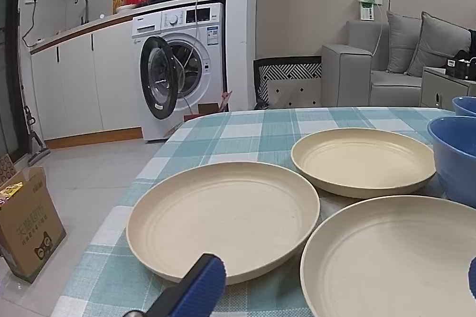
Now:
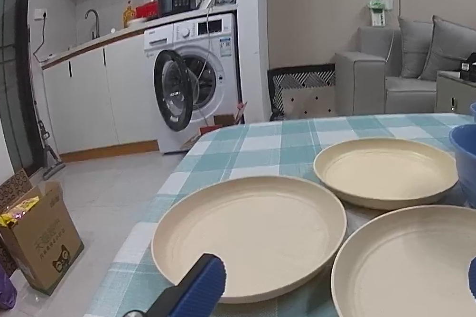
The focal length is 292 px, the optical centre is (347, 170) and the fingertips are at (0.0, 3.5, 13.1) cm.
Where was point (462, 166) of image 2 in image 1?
[440, 158]
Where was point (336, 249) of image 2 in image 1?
[307, 235]
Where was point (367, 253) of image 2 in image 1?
[339, 241]
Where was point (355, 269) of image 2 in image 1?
[326, 256]
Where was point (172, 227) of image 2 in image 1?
[148, 210]
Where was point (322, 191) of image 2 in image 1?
[298, 178]
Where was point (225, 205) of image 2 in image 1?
[201, 189]
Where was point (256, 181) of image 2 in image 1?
[233, 167]
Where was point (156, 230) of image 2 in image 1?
[132, 213]
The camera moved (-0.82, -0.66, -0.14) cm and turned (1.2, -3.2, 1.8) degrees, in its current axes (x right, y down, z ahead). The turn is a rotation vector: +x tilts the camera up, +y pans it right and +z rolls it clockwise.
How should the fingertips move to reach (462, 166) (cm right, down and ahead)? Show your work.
Same point in image 1: (440, 158)
Lens distortion: small
Corrected for the turn = (440, 158) rotated by (-1.2, 3.2, -1.8) degrees = (458, 161)
Disparity in y = 161 - 166 = -5 px, too small to triangulate
Estimated depth ≈ 28.7 cm
Right of the camera ≈ 12.0 cm
Down from the camera ≈ -0.4 cm
From the fingertips = (right, down, depth) - fingertips = (12.0, -0.4, 28.7) - (0.0, 3.5, 13.1) = (12.0, -3.9, 15.6) cm
Between the fingers? no
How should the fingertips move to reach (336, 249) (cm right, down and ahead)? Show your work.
Same point in image 1: (307, 235)
Lens distortion: small
Corrected for the turn = (307, 235) rotated by (-1.2, 3.2, -1.8) degrees = (325, 242)
Disparity in x = 325 - 336 = -11 px
Pixels from centre = 325 - 347 = -22 px
Depth = (focal length × move right - pixels from centre × move ahead) / disparity = (292 × (-0.82) - (-22) × (-0.14)) / (-11) = (-239.44 - 3.08) / (-11) = -242.52 / (-11) = 22.0 cm
Right of the camera ≈ -0.9 cm
Down from the camera ≈ 6.1 cm
From the fingertips = (right, down, depth) - fingertips = (-0.9, 6.1, 22.0) - (0.0, 3.5, 13.1) = (-0.9, 2.6, 8.9) cm
Between the fingers? no
